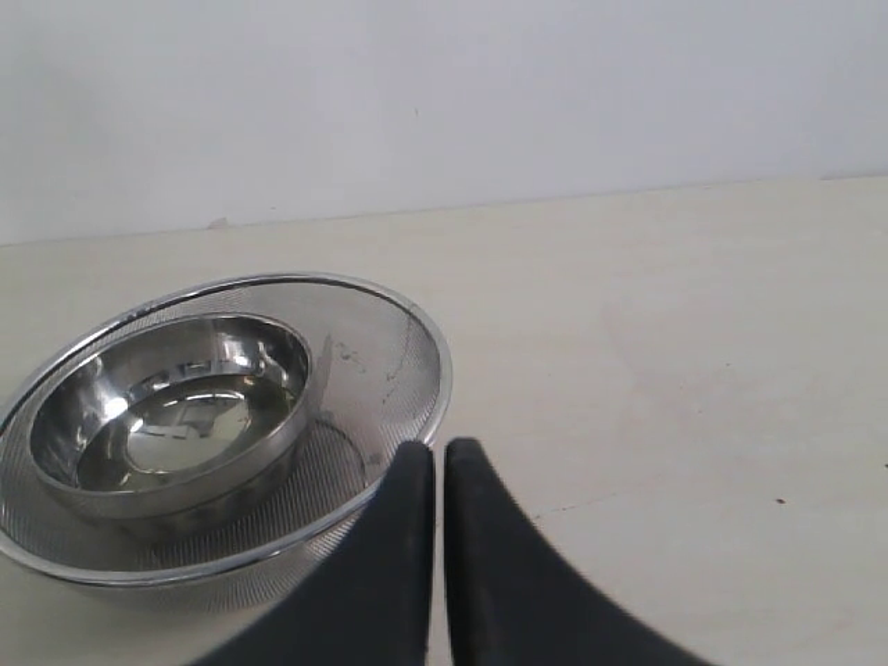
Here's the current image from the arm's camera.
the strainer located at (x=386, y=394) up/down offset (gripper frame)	119 mm down.
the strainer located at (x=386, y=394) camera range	403 mm.
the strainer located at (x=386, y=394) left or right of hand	Left.
